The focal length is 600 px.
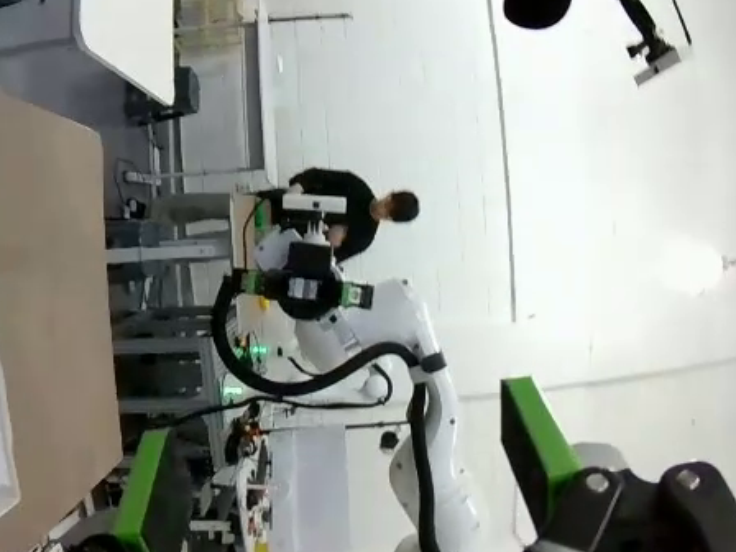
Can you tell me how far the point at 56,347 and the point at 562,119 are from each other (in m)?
3.455

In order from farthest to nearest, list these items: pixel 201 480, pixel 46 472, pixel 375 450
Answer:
pixel 375 450, pixel 201 480, pixel 46 472

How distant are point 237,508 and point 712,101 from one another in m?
3.826

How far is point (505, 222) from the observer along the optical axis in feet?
11.834

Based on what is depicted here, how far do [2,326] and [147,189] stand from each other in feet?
10.680

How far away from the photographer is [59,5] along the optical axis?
2208 millimetres

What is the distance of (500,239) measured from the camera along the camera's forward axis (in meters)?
3.611

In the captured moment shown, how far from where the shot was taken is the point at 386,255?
3.629 metres

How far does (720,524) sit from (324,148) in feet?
11.901

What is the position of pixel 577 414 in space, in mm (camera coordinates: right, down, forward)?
(1359, 901, 3638)

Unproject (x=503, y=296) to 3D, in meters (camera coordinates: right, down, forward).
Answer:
(0.838, 0.131, 3.625)

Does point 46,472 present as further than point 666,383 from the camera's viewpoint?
No

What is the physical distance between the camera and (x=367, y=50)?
3.585m

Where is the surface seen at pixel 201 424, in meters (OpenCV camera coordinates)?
(-0.740, 0.675, 2.554)

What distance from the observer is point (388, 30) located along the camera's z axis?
3585mm

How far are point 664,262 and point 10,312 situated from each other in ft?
12.448

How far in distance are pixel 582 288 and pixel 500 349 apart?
648 mm

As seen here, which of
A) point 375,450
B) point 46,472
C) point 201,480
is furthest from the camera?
point 375,450

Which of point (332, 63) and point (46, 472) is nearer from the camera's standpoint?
point (46, 472)

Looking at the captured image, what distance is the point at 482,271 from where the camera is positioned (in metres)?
3.623

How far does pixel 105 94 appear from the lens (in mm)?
3007

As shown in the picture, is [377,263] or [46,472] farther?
[377,263]

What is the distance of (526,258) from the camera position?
3.612 m
